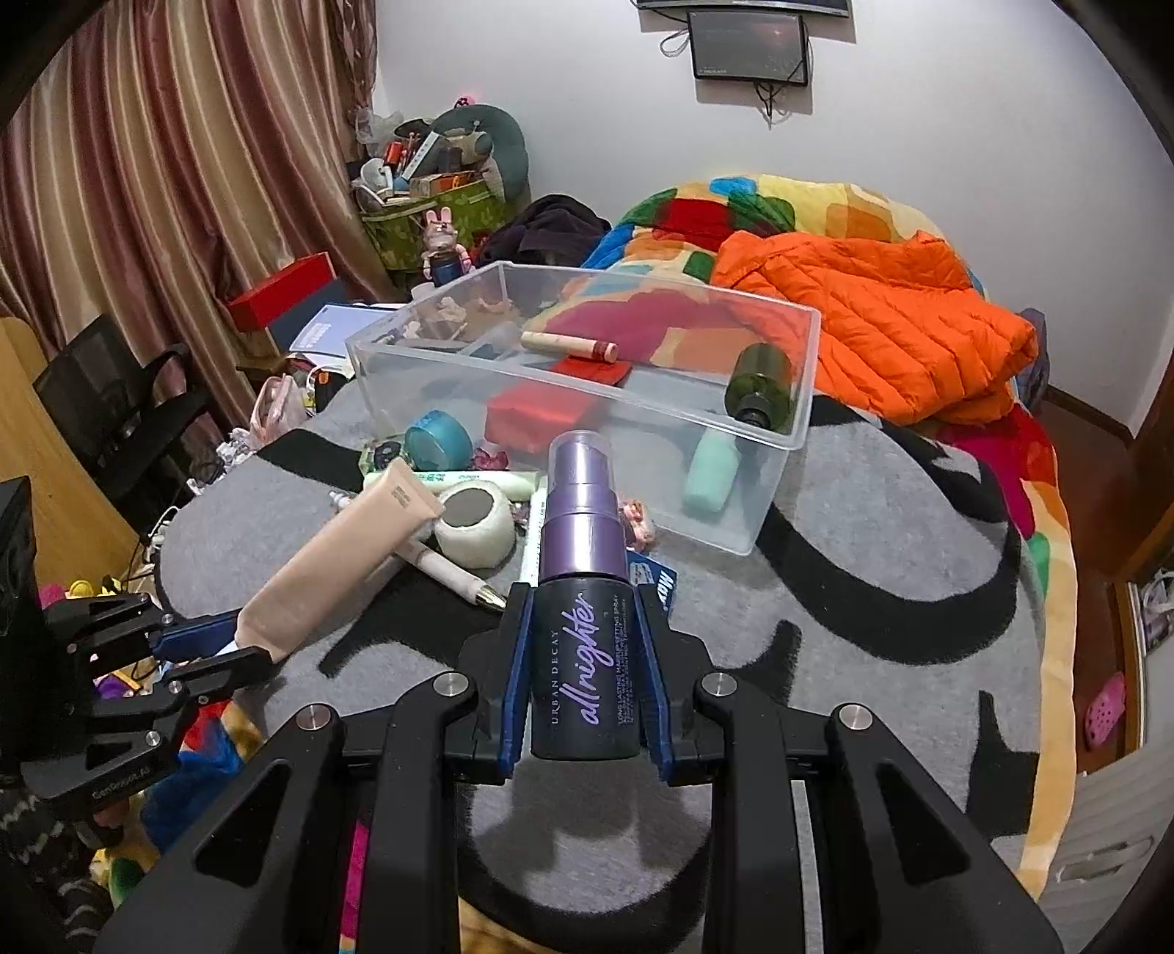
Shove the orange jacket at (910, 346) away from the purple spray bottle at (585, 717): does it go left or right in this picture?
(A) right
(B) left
(A) right
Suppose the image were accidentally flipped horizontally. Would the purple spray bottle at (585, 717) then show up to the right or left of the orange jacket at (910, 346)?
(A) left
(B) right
(B) right
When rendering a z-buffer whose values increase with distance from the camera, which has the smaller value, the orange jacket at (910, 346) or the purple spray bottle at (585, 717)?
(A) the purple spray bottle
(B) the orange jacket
(A) the purple spray bottle
